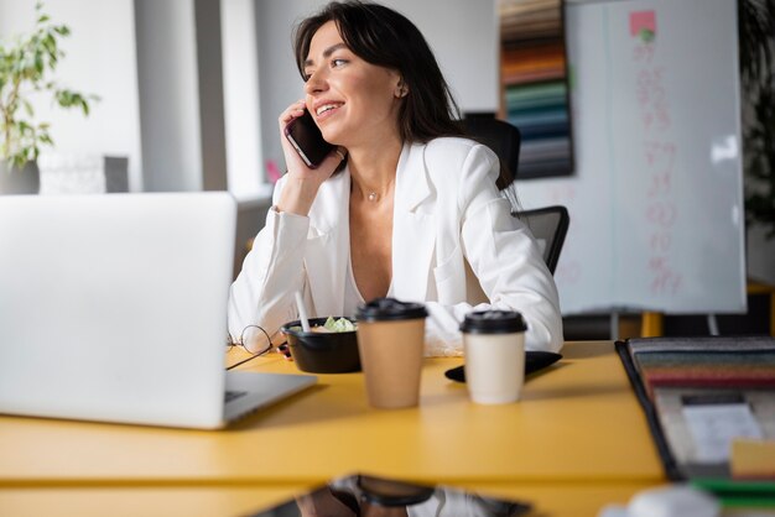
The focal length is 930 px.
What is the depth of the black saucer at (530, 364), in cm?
125.4
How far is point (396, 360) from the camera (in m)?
1.050
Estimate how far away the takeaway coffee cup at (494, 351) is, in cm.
105.6
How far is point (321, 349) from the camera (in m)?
1.285
